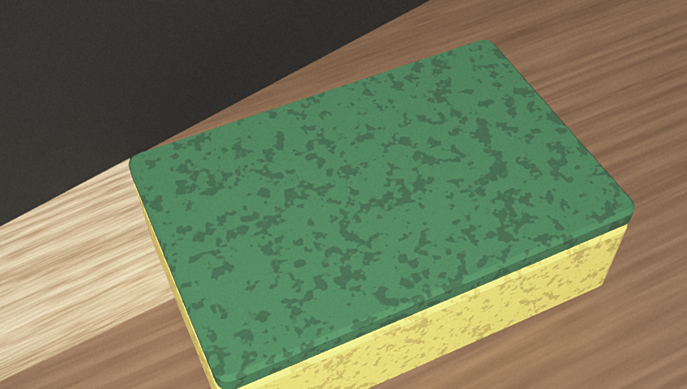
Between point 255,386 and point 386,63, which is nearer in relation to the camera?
point 255,386

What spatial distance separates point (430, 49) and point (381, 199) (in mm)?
100

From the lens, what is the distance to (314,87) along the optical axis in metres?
0.269

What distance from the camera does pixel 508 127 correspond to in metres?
0.211

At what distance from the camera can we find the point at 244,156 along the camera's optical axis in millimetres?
205

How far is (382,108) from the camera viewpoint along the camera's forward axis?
0.706 ft

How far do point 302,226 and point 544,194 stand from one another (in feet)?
0.188

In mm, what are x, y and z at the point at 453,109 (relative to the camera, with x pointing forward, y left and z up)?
(215, -28, 22)

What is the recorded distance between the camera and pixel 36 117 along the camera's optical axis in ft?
0.716

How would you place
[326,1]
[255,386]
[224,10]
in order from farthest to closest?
[326,1] → [224,10] → [255,386]

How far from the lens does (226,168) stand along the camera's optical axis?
0.203 m

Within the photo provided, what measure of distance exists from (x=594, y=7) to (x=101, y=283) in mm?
191

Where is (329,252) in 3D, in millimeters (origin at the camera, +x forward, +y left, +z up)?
(187, 3, -13)

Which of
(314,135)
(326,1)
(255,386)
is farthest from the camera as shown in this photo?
(326,1)

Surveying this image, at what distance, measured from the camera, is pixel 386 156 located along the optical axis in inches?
8.06

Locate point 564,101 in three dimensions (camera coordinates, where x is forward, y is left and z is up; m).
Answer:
(0.264, -0.070, 0.029)

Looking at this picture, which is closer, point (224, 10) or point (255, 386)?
point (255, 386)

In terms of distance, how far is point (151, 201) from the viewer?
0.644 feet

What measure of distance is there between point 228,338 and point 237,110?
10.6 centimetres

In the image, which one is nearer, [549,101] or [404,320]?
[404,320]

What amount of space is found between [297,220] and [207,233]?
2.1 cm

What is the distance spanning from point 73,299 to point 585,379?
132 mm

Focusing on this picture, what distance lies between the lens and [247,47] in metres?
0.252
